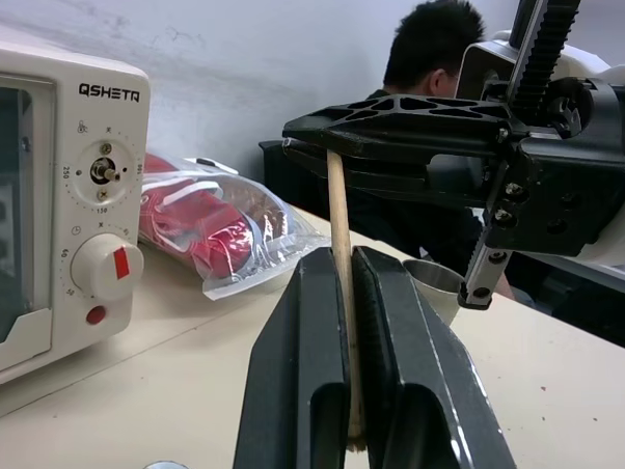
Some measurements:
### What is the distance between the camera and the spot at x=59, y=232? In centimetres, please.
21.5 cm from the camera.

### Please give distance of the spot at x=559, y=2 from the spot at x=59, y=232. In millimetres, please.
Roughly 235 mm.

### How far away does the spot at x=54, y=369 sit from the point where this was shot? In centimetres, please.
About 26.1 cm from the camera.

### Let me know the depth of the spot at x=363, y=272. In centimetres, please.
The camera is 8.3 cm from the spot at x=363, y=272.

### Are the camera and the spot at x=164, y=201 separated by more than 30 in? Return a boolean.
false

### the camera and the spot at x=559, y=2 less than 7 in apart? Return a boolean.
true

